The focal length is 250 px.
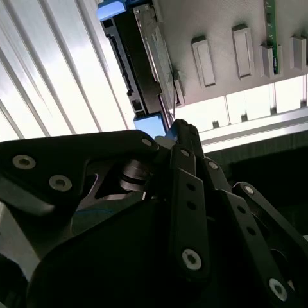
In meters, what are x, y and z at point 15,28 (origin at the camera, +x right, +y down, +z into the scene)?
(-0.162, -0.148, 0.302)

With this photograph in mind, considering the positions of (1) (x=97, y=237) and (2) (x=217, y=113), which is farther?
(2) (x=217, y=113)

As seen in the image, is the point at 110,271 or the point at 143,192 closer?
the point at 110,271

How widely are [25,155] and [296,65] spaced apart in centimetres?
30.9

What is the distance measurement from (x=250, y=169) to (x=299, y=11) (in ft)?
3.493

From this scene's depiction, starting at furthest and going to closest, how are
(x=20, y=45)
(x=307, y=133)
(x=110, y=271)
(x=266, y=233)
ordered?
1. (x=307, y=133)
2. (x=20, y=45)
3. (x=266, y=233)
4. (x=110, y=271)

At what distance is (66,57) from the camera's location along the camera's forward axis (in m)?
0.316

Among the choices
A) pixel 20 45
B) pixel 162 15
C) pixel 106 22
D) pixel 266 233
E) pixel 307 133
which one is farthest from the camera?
pixel 307 133

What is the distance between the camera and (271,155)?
1.259m

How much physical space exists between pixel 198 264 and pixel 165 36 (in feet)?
0.902

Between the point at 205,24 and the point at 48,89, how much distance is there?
0.702ft

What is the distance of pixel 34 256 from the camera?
6.7 cm

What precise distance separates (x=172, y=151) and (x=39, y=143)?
0.184ft

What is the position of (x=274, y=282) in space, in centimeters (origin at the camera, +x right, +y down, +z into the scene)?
(3.2, 3.4, 6.6)

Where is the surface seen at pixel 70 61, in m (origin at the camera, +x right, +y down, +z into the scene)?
(-0.104, -0.115, 0.318)

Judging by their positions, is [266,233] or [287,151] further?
[287,151]

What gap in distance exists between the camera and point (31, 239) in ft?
0.227

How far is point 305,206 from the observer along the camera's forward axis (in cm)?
97.9

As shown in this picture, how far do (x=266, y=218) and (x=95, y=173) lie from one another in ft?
0.235

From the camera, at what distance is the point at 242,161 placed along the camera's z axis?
1.299 meters

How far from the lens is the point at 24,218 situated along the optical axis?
7.3 cm

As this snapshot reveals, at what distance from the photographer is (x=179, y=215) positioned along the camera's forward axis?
0.077m

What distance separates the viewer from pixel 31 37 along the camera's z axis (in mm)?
306
